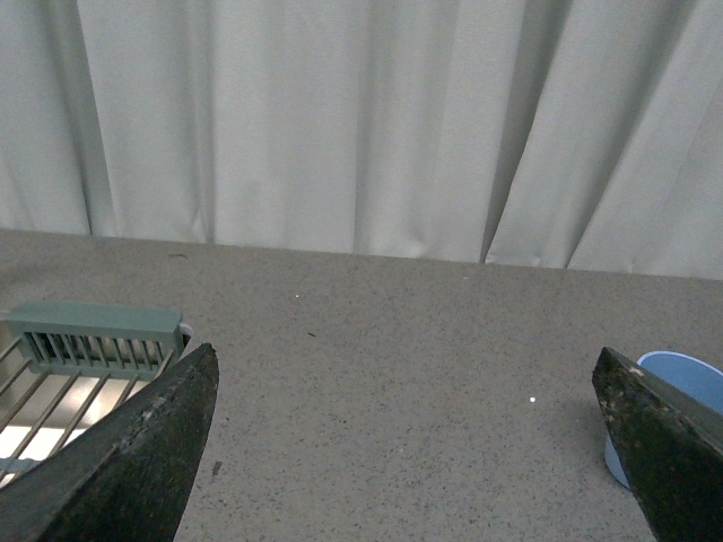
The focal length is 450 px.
**Question:** Along the approach vector, what's the offset from the TCP to the blue cup? Reply in plain English.
**Answer:** Approx. 0.204 m.

**Question:** Self-check: in my camera frame, up or down to aim at the blue cup? Reply in plain English.
**Answer:** It has to go down to point at the blue cup.

**Question:** How far should the hand move laterally to line up with the blue cup? Reply in plain English.
**Answer:** 0.270 m to the right, roughly.

